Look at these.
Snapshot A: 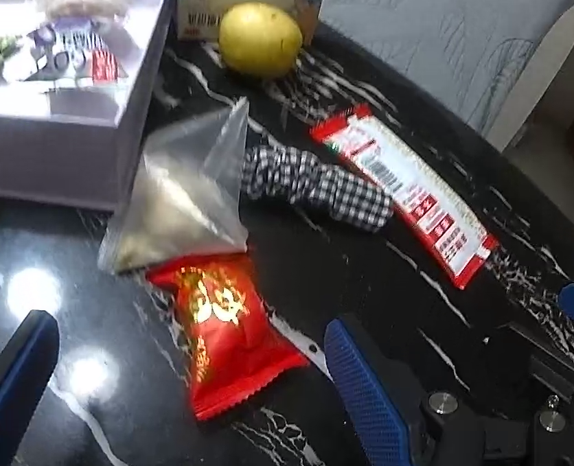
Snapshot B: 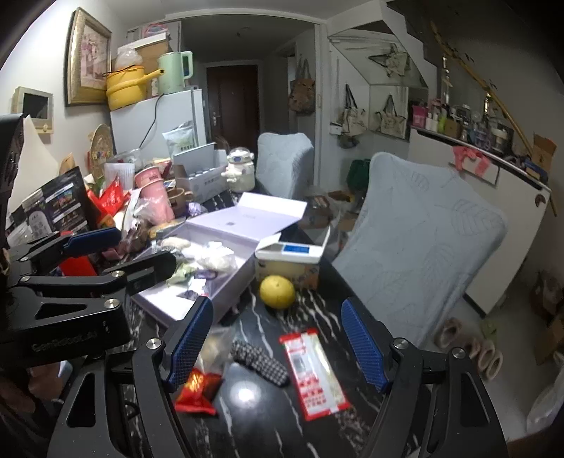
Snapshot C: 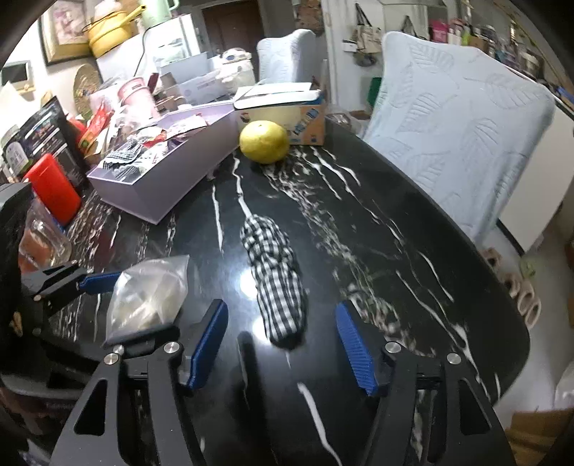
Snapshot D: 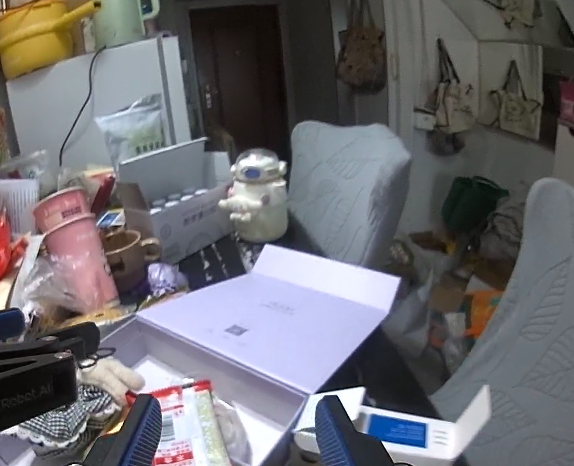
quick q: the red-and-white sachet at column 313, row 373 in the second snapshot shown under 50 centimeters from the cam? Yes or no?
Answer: yes
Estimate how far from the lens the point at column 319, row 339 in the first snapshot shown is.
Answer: approximately 19.6 centimeters
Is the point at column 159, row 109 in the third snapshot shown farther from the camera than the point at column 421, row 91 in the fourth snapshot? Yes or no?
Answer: no
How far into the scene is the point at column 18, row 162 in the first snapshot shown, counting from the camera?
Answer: approximately 16.6 centimeters
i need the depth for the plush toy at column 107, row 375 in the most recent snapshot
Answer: approximately 28.2 centimeters
